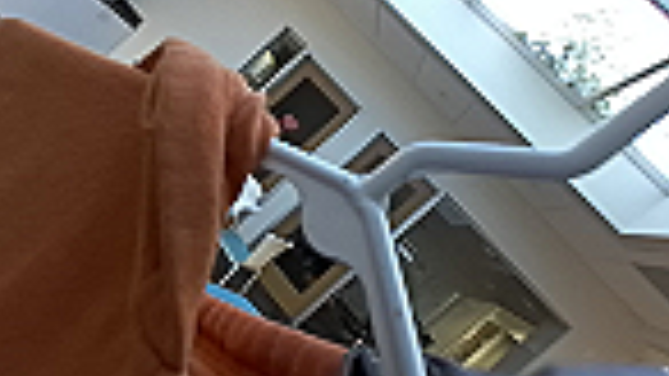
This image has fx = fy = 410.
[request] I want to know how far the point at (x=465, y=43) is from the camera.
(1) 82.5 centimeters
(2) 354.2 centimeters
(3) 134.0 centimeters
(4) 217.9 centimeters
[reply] 2
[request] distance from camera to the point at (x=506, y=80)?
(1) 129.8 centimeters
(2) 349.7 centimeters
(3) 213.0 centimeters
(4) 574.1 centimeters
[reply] 2
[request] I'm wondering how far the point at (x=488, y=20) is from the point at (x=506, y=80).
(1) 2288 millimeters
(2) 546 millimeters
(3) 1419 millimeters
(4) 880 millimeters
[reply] 2
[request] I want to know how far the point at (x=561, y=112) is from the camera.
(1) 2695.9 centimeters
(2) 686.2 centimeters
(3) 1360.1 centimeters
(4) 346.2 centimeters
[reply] 4
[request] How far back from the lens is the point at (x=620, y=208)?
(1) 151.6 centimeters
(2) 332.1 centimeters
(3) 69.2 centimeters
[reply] 2
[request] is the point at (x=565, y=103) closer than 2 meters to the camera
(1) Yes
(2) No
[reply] 2
